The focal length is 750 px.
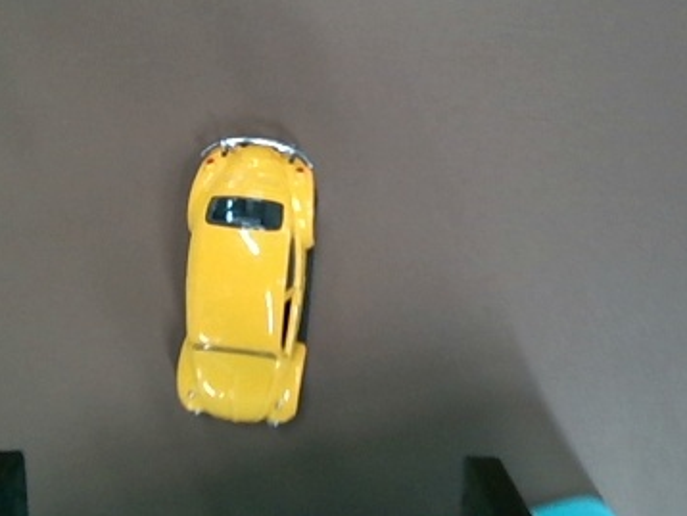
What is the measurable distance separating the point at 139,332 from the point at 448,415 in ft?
0.408

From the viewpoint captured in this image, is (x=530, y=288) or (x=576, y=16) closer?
(x=576, y=16)

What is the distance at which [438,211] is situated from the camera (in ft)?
0.899

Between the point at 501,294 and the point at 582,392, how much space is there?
0.049m

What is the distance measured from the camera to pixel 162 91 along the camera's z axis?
265 mm

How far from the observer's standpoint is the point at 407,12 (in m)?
0.255

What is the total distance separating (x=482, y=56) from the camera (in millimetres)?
258

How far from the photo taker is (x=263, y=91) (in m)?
0.264

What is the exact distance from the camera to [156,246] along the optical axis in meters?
0.281

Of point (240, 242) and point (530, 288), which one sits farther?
point (530, 288)

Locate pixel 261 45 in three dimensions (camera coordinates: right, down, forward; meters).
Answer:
(-0.029, -0.076, 0.260)

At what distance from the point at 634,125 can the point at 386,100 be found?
87 mm

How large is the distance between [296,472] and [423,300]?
8.8 cm

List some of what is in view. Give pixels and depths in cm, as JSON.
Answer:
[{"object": "car", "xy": [242, 284], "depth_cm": 25.5}]

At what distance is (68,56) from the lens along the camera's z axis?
0.862 feet

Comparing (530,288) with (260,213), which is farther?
(530,288)

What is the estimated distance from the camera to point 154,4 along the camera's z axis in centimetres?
25.7

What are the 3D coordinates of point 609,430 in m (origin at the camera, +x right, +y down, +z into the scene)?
(0.101, 0.065, 0.294)
